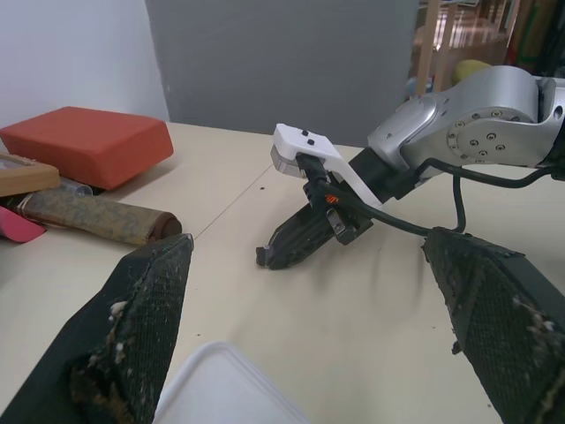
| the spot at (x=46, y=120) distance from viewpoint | 0.510m |
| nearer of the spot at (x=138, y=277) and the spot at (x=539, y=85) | The spot at (x=138, y=277) |
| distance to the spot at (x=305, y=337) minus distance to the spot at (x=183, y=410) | 0.098m |
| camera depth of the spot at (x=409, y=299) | 0.280m |
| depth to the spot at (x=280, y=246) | 0.309m |
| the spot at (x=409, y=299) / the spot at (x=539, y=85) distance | 0.178m |
